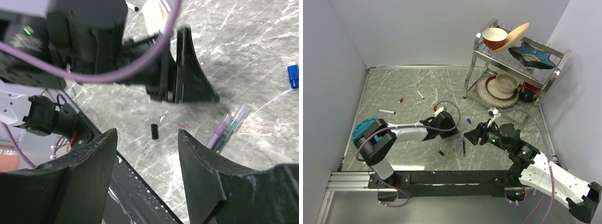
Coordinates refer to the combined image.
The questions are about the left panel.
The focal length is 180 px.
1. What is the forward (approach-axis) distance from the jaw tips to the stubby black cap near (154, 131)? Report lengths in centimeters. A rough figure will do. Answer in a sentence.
Projected onto the approach axis, the distance from the fingertips to the stubby black cap near (154, 131) comes to 12cm.
